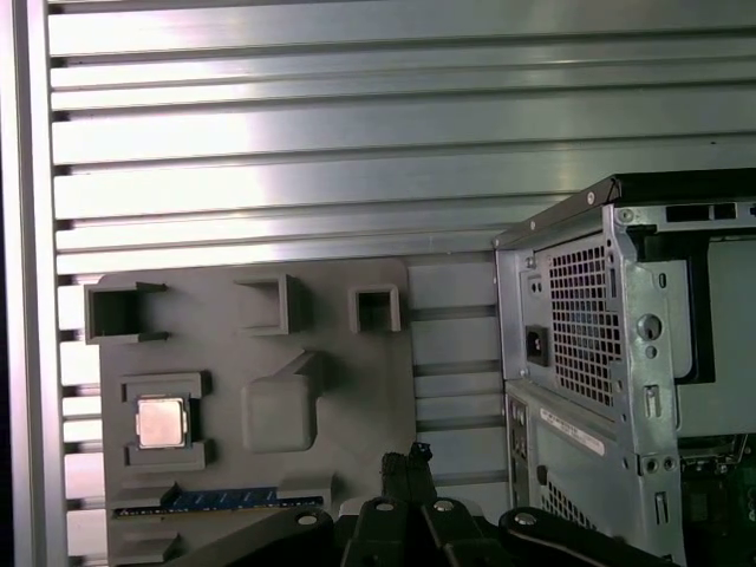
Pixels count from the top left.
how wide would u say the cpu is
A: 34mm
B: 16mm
A: 34mm
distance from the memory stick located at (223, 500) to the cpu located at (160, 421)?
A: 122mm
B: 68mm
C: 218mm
B: 68mm
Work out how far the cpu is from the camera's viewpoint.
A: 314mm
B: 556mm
A: 314mm
